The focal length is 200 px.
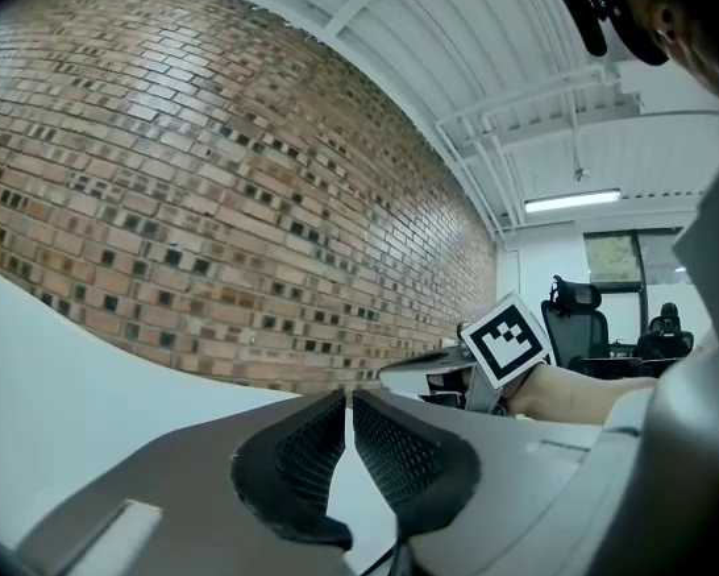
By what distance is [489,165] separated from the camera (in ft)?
5.769

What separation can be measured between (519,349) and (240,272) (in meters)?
0.685

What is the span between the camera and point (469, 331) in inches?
6.96

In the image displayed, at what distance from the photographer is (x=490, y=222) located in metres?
2.694

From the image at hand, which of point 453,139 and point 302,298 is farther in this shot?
point 453,139

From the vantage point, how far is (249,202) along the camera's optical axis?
0.586 m

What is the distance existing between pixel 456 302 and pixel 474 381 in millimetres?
1656

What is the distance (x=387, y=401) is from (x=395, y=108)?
1819mm

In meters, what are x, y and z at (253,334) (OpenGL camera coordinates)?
(-0.352, -0.157, -0.602)

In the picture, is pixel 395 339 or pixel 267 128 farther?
pixel 395 339

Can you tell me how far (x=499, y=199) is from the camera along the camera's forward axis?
2.456 meters

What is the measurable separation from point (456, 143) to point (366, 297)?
2038mm

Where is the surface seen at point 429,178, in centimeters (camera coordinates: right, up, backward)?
(57.5, 87.1, -144.1)

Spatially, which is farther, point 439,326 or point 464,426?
point 439,326

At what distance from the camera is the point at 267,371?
631mm

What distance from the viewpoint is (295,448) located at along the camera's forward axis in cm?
6.1

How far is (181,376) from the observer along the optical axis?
41.5 cm

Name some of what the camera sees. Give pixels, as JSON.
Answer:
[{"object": "tub wall", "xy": [9, 356]}]
